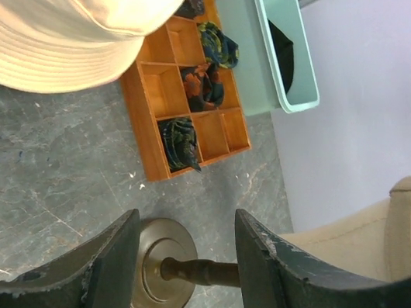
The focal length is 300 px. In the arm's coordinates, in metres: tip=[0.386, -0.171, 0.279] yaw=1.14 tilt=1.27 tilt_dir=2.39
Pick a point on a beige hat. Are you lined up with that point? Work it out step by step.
Beige hat: at (39, 36)
Where the gripper would land, going straight down: (11, 236)
Gap right in the image ≈ -0.039 m (measured parallel to the ground, though from here the point appears right of the landing spot)
Gap up in the image ≈ 0.155 m
Image right, in the arm's axes = (cos(yaw), sin(yaw)) = (cos(1.14), sin(1.14)) = (0.418, 0.909)
Image up, in the arm's axes = (-sin(yaw), cos(yaw)) = (-0.909, 0.418)
Move = gap right × image right + gap up × image up = -0.039 × (0.418, 0.909) + 0.155 × (-0.909, 0.418) = (-0.157, 0.029) m
Target = tip + move = (0.386, -0.171) + (-0.157, 0.029) = (0.229, -0.142) m
Length of the move = √((-0.157)² + 0.029²) = 0.160 m
Lined up (within 0.02 m)? 0.160 ≥ 0.02, so no
